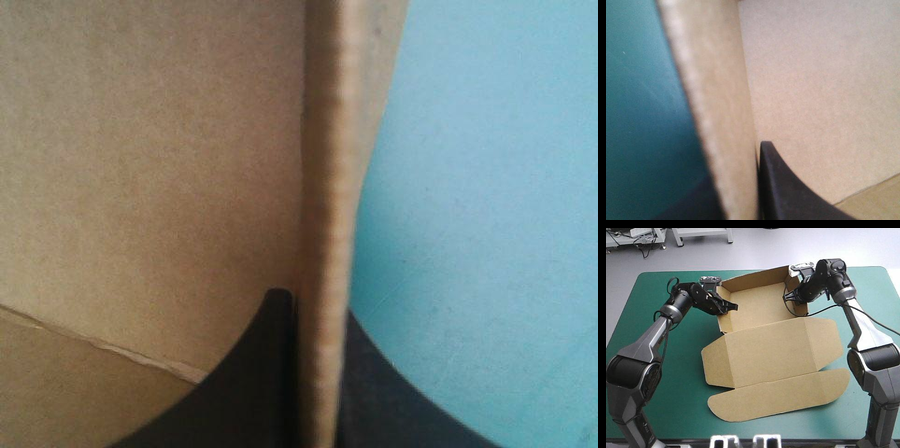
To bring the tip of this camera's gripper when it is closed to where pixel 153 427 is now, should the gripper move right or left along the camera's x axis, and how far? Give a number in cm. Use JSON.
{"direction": "left", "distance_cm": 2.1}

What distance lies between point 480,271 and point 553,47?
0.120 meters

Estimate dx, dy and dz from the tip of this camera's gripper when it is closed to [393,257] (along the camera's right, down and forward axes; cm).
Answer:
(4.9, -0.3, 12.1)

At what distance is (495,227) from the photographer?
237 millimetres

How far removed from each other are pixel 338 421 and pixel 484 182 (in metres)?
0.198

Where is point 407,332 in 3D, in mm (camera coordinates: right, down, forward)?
(57, 68, 242)

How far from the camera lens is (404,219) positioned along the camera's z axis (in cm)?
24.3

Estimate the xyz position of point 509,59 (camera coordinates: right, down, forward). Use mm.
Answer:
(109, -74, 239)

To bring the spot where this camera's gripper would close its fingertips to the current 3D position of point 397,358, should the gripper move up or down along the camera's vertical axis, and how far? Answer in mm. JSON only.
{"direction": "down", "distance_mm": 50}

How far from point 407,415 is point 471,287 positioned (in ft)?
0.610

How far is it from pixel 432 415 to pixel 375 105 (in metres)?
0.190

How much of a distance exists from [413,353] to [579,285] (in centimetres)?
8.8

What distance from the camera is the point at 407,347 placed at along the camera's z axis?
9.52 inches

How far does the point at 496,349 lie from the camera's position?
0.774 ft

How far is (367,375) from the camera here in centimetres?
8.0

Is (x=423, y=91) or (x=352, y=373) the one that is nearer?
(x=352, y=373)

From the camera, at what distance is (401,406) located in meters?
0.070

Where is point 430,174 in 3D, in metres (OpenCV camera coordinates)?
(0.069, -0.015, 0.242)

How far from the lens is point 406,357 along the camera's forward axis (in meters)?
0.242

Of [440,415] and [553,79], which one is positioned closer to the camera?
[440,415]

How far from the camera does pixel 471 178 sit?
0.787 feet

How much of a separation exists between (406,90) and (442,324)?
0.123 metres

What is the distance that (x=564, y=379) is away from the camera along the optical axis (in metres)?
0.232

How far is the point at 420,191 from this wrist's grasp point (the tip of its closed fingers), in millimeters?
141

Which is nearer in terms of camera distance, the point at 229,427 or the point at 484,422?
the point at 229,427
